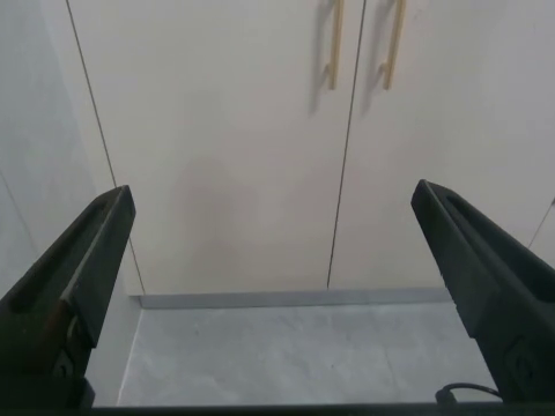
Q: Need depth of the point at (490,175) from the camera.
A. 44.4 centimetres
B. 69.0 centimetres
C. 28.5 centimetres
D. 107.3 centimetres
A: B.
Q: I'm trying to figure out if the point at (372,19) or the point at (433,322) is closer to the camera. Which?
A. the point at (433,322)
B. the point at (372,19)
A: B.
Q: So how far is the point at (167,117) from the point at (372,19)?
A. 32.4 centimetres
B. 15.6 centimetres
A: A.
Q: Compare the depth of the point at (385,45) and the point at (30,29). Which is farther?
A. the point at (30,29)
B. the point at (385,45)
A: B.
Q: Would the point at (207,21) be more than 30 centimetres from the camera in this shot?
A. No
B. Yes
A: B.
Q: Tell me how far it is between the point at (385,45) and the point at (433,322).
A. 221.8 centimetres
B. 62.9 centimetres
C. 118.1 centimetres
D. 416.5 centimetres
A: B.
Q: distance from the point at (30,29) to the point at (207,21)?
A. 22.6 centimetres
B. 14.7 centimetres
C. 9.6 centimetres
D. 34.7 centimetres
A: A.
